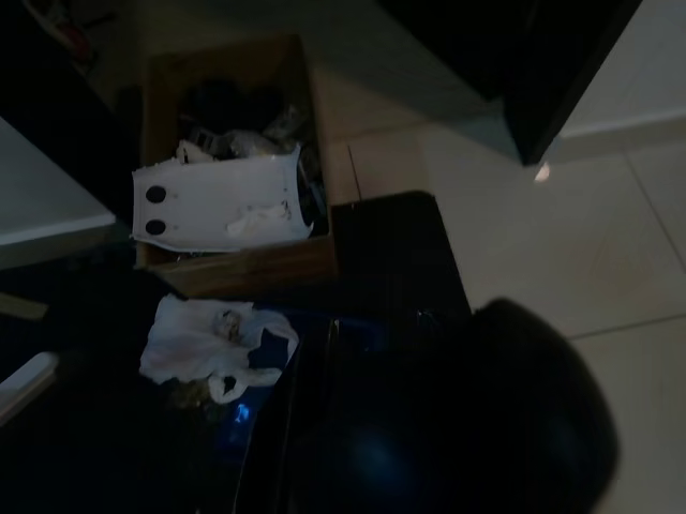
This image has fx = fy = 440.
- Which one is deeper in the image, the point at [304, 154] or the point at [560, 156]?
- the point at [560, 156]
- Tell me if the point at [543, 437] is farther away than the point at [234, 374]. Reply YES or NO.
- NO
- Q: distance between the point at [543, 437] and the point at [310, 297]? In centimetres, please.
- 69.9 centimeters
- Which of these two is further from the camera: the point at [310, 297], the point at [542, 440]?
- the point at [310, 297]
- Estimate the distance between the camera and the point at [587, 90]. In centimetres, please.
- 71.8 centimeters
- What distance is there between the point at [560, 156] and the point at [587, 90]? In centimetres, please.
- 17.0 centimeters
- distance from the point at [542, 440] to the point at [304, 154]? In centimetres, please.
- 68.6 centimeters
